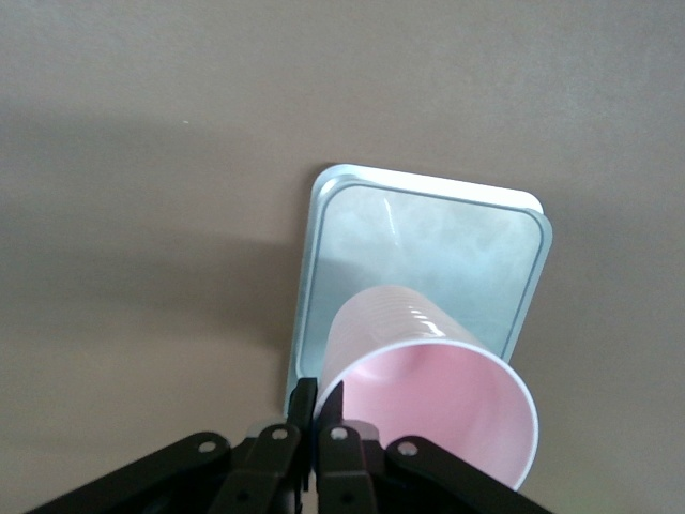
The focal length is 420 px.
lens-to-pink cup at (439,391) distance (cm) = 20.1
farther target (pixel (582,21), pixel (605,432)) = pixel (605,432)
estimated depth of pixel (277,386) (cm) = 31.8
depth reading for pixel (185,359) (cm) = 30.6
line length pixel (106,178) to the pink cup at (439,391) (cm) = 23.4
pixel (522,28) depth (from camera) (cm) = 24.0
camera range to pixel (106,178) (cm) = 25.8
